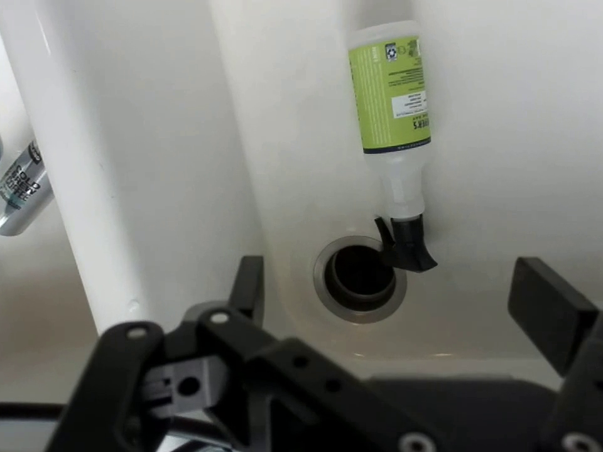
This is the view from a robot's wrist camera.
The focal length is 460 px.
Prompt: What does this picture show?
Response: A spray bottle with a green label and a black nozzle lies in a white basin, with a black gripper in the foreground.

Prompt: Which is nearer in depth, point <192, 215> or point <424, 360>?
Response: point <192, 215>

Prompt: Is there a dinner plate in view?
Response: No, there is no dinner plate in view.

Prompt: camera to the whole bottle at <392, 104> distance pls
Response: 43.2 centimeters

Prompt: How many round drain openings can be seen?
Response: There is one round drain opening.

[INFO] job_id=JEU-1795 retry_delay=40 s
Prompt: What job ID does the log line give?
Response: JEU-1795

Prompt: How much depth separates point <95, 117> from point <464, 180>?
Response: 17.0 centimeters

